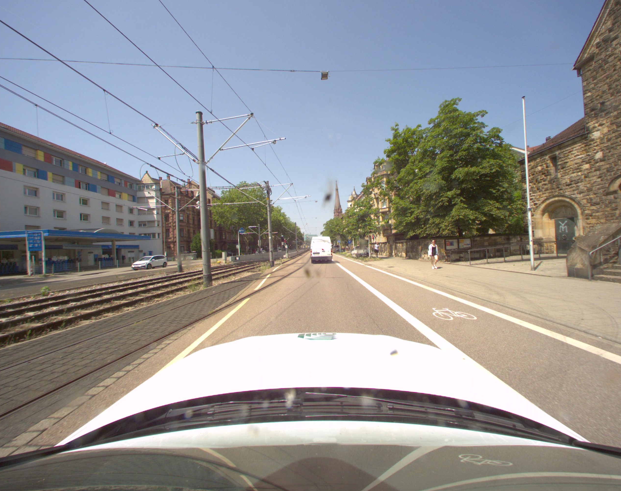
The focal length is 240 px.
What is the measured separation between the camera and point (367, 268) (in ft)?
53.9

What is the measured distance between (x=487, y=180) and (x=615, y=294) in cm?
1364

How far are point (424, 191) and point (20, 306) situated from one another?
883 inches

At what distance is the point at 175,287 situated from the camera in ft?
38.5

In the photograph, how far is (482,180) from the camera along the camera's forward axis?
15.8 metres

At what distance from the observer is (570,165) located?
13744 millimetres

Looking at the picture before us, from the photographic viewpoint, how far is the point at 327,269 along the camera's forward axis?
16.5 meters

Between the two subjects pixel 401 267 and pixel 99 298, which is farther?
pixel 401 267

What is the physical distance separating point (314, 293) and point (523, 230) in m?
19.3

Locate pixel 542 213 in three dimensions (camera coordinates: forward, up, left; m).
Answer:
(15.74, 2.10, -15.66)

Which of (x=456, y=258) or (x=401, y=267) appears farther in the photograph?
(x=456, y=258)

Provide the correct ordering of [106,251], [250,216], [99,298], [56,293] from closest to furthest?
[99,298] < [56,293] < [106,251] < [250,216]

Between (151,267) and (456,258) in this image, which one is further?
(151,267)

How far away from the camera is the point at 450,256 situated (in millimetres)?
16490

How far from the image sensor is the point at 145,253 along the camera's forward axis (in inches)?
2160

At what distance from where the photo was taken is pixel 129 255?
52.4 metres

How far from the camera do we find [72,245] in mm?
40167

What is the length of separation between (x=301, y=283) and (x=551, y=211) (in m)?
17.5

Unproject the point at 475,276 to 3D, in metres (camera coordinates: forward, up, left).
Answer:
(9.95, -1.30, -7.00)

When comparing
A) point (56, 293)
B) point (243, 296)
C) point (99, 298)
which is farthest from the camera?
point (56, 293)

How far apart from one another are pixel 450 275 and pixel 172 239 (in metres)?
59.8

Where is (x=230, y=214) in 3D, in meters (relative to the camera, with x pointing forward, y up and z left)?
(61.82, 7.81, 20.66)

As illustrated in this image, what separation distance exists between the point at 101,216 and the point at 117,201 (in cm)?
529
